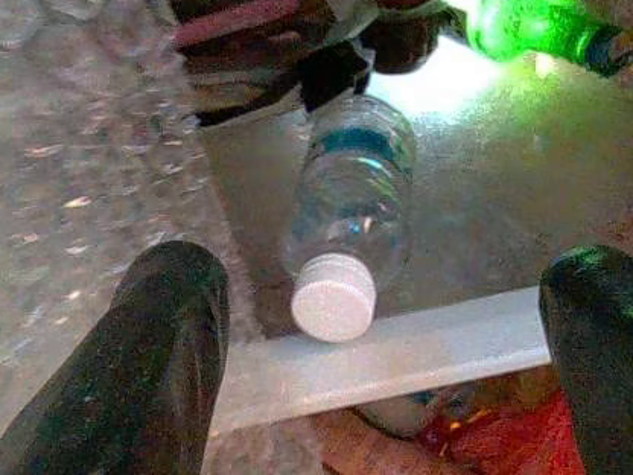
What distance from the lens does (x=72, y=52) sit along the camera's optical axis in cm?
13.0

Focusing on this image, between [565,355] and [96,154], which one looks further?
[96,154]

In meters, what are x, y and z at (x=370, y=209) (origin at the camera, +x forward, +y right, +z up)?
(0.293, 0.026, 0.013)

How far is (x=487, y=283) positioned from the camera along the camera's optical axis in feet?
1.165

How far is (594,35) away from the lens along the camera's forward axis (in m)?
0.414

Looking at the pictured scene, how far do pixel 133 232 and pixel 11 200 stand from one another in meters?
0.026

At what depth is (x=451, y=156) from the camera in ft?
1.374

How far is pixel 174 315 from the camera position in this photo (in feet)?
0.250

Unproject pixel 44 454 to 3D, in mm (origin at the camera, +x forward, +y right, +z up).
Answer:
(59, -26, -21)

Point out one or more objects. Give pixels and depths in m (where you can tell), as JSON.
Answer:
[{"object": "green bottle", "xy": [531, 20], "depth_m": 0.458}, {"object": "water bottle", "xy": [349, 204]}]

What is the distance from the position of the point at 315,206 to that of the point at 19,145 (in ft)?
0.581

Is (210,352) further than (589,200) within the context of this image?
No

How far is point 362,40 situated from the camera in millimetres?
437

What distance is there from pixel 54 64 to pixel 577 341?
0.113m

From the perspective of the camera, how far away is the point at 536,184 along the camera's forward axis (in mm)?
395

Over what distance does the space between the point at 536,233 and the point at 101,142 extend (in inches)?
11.75

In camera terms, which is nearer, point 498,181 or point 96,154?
point 96,154

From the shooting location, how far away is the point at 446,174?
0.407m
